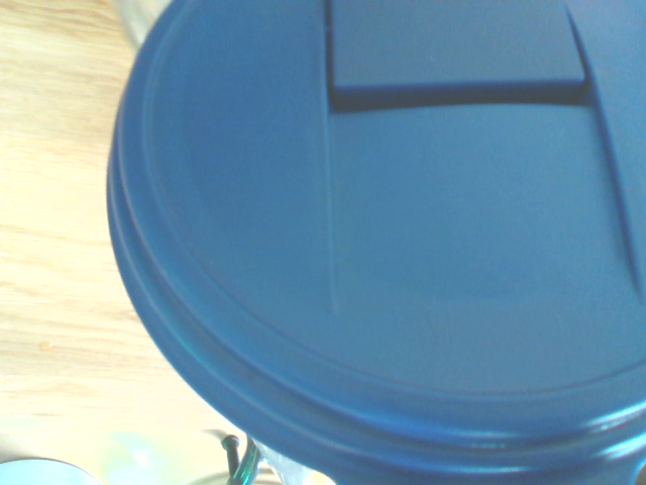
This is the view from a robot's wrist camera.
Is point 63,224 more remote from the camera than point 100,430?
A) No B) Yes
A

